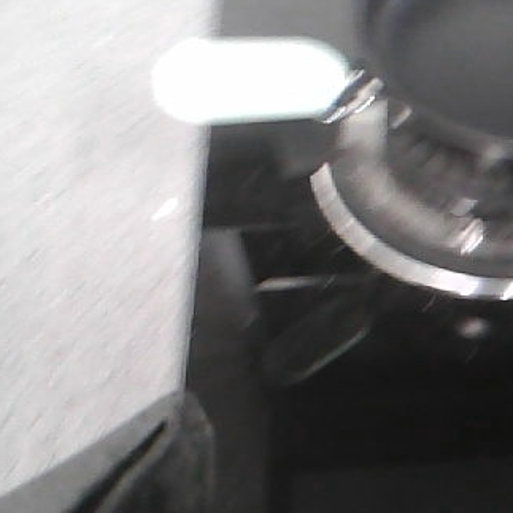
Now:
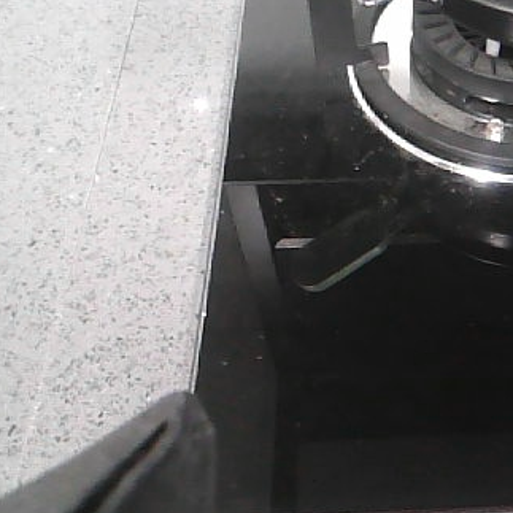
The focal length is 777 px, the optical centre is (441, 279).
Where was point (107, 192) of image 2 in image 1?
[68, 316]
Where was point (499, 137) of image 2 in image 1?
[475, 242]
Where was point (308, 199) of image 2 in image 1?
[279, 317]
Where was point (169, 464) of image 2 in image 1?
on the gripper
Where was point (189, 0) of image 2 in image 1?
[152, 89]
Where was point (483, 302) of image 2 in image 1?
[462, 432]
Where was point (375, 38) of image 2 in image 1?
[345, 137]
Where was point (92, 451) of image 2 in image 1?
on the gripper
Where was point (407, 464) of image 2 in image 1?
out of view
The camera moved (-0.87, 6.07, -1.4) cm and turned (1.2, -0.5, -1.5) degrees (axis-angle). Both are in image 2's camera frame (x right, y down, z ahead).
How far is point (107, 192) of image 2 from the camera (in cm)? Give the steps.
In image 1: (68, 316)
Lens distortion: small
Corrected for the turn = (68, 316) rotated by (-1.2, 0.5, 1.5) degrees = (75, 322)
Disparity in y = 322 − 192 = 130 px
Pixels from centre = 322 − 279 = 43 px
Depth = (focal length × move down − pixels from centre × move ahead) ÷ disparity = (777 × 6.07 − 43 × (-1.4)) ÷ 130 = (4716.39 − (-60.2)) ÷ 130 = 4776.59 ÷ 130 = 36.7 cm
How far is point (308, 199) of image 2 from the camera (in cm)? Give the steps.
In image 1: (279, 317)
Lens distortion: small
Corrected for the turn = (279, 317) rotated by (-1.2, 0.5, 1.5) degrees = (285, 329)
Disparity in y = 329 − 199 = 130 px
Pixels from centre = 329 − 279 = 50 px
Depth = (focal length × move down − pixels from centre × move ahead) ÷ disparity = (777 × 6.07 − 50 × (-1.4)) ÷ 130 = (4716.39 − (-70)) ÷ 130 = 4786.39 ÷ 130 = 36.8 cm
